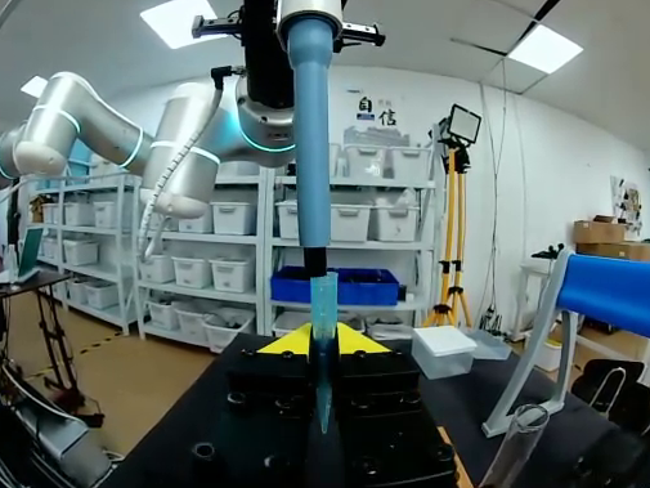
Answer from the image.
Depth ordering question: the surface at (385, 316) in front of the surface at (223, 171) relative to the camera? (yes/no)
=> no
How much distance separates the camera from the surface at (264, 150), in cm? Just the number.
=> 34
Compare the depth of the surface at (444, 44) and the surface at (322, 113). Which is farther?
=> surface at (444, 44)
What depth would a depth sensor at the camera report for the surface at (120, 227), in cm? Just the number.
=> 184
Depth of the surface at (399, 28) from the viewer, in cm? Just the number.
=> 159
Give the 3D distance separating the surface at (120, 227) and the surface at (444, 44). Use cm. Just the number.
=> 320
